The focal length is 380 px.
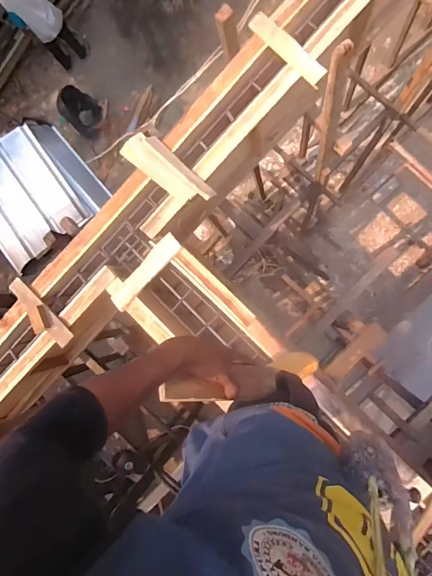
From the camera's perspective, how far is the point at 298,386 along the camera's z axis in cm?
95.8

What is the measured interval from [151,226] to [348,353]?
69.96 inches

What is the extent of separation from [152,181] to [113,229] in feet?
0.80

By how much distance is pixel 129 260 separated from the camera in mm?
1565

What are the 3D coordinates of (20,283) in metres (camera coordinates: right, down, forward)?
(-0.768, -0.020, 1.503)

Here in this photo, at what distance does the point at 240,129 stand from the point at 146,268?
63.5cm

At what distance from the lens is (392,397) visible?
7.843 ft

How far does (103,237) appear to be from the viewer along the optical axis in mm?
1512

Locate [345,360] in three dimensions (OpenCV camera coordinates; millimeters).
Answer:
(884, 493, 2612)

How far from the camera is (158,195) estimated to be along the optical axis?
1.47 meters

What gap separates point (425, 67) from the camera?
1.97m

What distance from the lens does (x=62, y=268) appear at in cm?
152.5

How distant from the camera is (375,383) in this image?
2.55 metres

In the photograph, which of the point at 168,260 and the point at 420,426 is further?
the point at 420,426

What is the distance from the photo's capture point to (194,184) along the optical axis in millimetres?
1401

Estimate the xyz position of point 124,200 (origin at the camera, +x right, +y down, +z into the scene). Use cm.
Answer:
(-35.3, -33.8, 147.8)

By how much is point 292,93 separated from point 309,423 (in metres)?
1.40

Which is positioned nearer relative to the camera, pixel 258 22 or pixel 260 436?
pixel 260 436

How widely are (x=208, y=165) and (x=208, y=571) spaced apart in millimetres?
1371

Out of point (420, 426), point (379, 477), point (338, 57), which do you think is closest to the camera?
point (379, 477)

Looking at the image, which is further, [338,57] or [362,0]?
[362,0]

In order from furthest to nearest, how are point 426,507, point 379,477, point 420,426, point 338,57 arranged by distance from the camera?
1. point 420,426
2. point 426,507
3. point 338,57
4. point 379,477

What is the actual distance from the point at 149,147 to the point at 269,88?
0.49 meters
